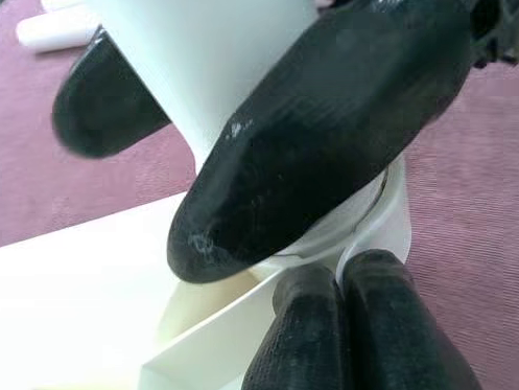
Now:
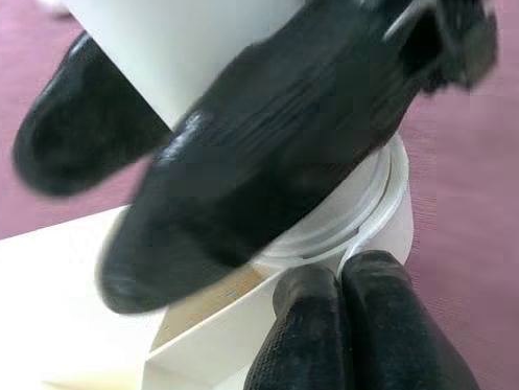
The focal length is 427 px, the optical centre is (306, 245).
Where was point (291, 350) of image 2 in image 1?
on the gripper
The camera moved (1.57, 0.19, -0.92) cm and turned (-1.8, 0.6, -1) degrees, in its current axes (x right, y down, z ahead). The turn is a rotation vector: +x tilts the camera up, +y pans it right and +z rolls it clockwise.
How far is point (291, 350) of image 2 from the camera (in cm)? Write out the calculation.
In image 1: it moves with the camera, so can't triangulate
Depth ≈ 6.2 cm
